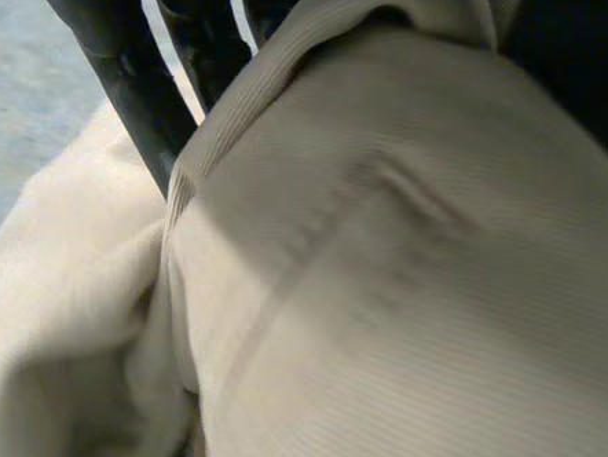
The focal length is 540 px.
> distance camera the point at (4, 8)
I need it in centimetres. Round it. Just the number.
52
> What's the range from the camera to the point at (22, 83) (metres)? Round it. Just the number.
0.53
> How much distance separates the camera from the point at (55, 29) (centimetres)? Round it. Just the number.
53
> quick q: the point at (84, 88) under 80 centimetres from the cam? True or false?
true
